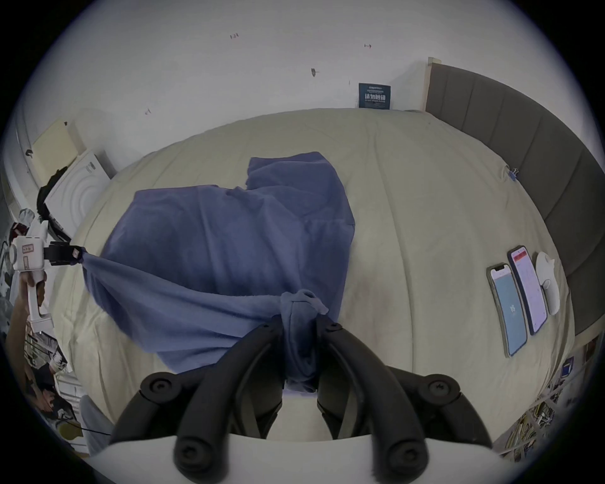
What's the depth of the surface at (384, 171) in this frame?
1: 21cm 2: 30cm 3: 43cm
2
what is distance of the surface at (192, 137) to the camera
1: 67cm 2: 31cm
1
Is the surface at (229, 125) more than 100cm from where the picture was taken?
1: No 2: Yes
1
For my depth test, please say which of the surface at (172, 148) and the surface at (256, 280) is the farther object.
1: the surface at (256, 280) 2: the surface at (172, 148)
2
